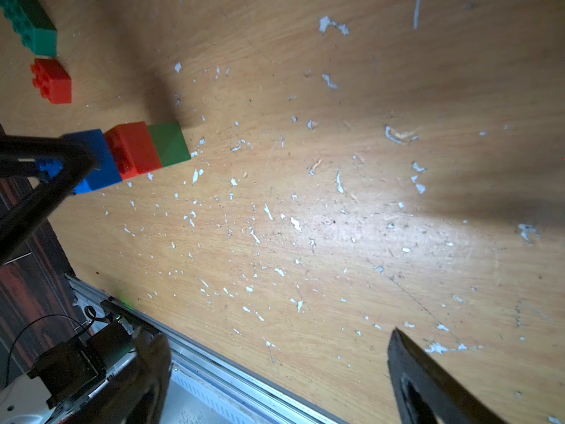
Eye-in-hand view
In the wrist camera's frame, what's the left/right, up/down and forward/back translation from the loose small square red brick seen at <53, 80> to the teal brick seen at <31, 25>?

0.4cm left / 4.2cm up / 1.9cm back

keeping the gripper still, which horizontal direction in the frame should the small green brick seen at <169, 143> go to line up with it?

right

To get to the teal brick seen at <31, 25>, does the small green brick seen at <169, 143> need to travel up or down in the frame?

up

